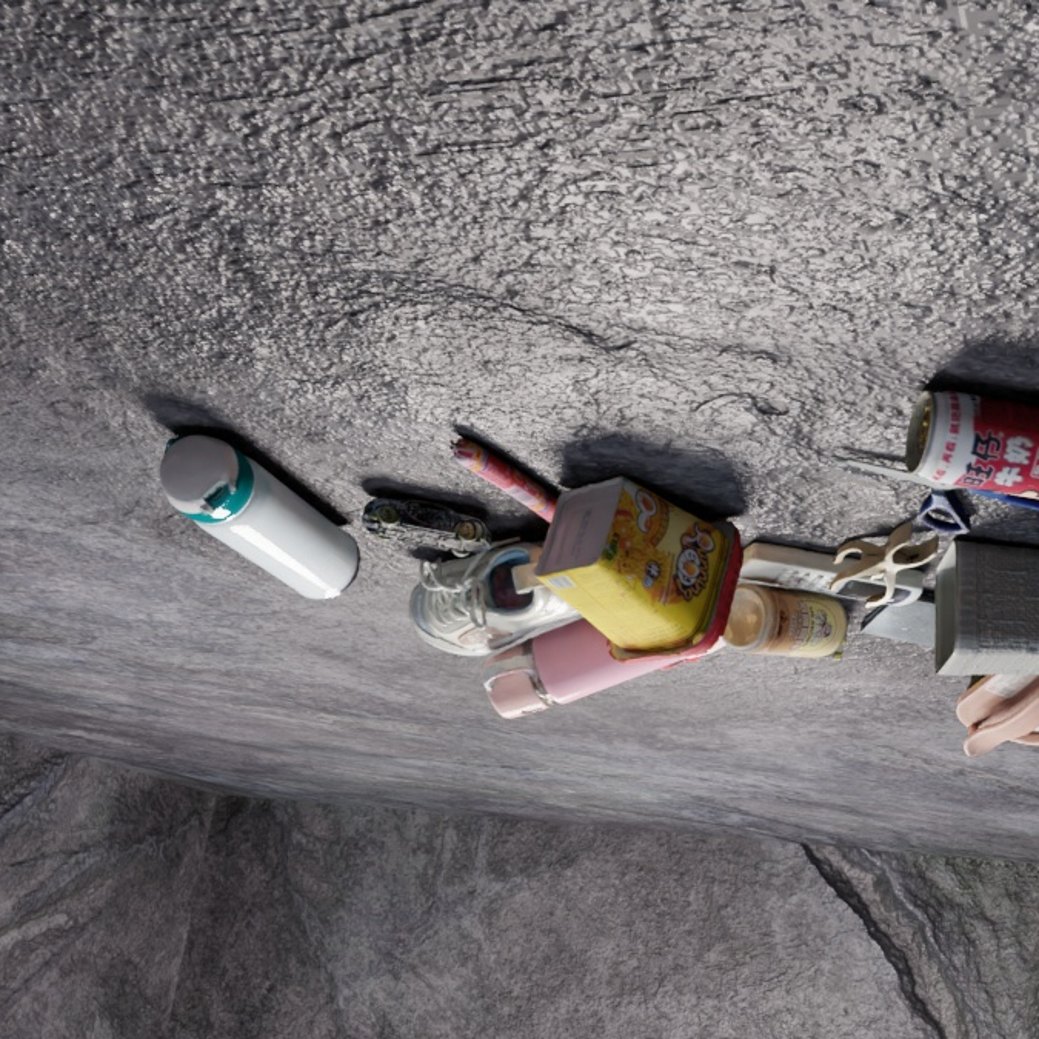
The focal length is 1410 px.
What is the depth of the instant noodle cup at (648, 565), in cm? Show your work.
Edge pixels: (548, 529), (726, 613)
Real span across the line of sight ~ 14.7 cm
Span in pixels = sqrt((726 - 548)**2 + (613 - 529)**2) = 197 px
Depth = focal length * real span / span in pixels = 1410 * 14.7 / 197 = 105.2 cm
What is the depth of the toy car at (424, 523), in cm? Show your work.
Edge pixels: (361, 513), (490, 537)
Real span across the line of sight ~ 10.6 cm
Span in pixels = sqrt((490 - 361)**2 + (537 - 513)**2) = 131 px
Depth = focal length * real span / span in pixels = 1410 * 10.6 / 131 = 114.1 cm
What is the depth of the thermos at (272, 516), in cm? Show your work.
Edge pixels: (164, 447), (353, 581)
Real span across the line of sight ~ 18.3 cm
Span in pixels = sqrt((353 - 164)**2 + (581 - 447)**2) = 232 px
Depth = focal length * real span / span in pixels = 1410 * 18.3 / 232 = 111.2 cm
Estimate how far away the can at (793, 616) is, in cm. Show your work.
Edge pixels: (729, 612), (847, 631)
Real span across the line of sight ~ 10.2 cm
Span in pixels = sqrt((847 - 729)**2 + (631 - 612)**2) = 120 px
Depth = focal length * real span / span in pixels = 1410 * 10.2 / 120 = 119.8 cm
